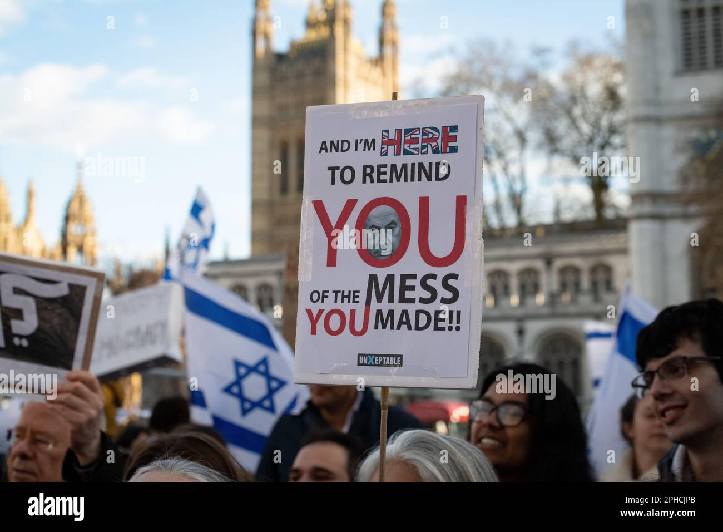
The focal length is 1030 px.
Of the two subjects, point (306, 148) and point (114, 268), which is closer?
point (306, 148)

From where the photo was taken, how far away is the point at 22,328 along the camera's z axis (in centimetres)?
378

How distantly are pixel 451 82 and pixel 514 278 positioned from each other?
9.99 metres

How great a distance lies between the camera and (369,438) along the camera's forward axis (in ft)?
16.5

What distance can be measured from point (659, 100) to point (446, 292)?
111ft

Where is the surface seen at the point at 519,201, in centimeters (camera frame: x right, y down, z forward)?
(708, -291, 4628)

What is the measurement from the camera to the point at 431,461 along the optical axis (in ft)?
8.68

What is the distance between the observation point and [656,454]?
4.38m

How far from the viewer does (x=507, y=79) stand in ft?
155

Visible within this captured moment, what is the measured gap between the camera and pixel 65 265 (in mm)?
3834

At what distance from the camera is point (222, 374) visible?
719 cm

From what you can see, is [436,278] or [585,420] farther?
[585,420]

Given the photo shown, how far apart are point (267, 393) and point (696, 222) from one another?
99.3 feet

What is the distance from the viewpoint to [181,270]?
8883 mm

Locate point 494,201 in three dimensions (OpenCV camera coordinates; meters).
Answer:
(5.98, -2.92, 46.47)

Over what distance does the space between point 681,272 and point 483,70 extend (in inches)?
681

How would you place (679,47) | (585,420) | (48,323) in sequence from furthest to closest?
(679,47) → (585,420) → (48,323)

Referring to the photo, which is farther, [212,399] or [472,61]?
[472,61]

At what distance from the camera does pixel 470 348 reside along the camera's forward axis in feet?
8.34

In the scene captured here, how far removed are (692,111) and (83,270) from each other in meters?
32.8

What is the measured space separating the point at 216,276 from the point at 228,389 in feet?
148

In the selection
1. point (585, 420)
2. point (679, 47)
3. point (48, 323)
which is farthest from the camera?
point (679, 47)

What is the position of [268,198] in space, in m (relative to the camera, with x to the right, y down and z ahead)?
(-7.17, -5.20, 79.31)
